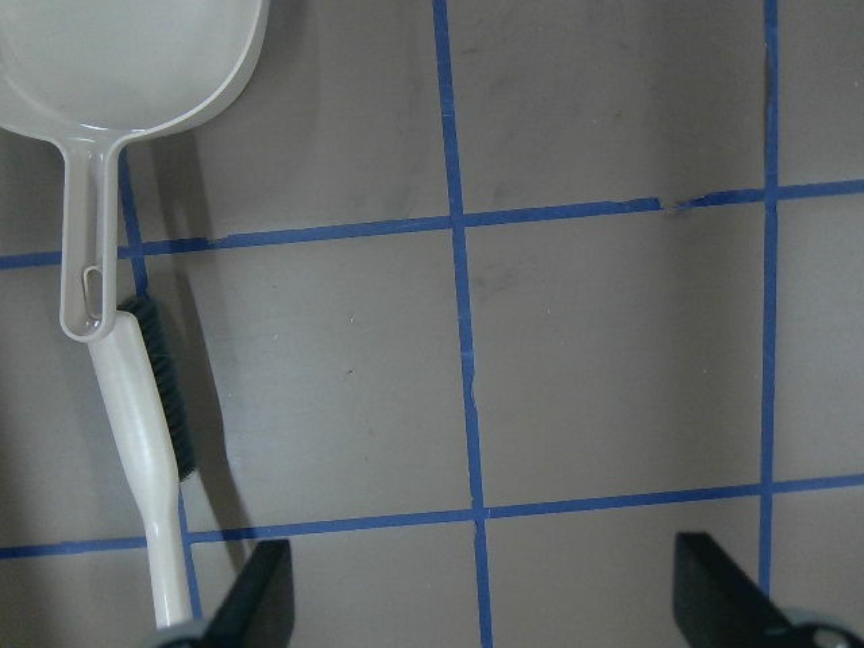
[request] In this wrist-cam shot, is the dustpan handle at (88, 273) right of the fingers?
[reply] No
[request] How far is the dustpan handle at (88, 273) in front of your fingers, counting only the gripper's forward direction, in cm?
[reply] Estimated 25.0 centimeters.
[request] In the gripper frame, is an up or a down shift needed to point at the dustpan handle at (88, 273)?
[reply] You'd move up.
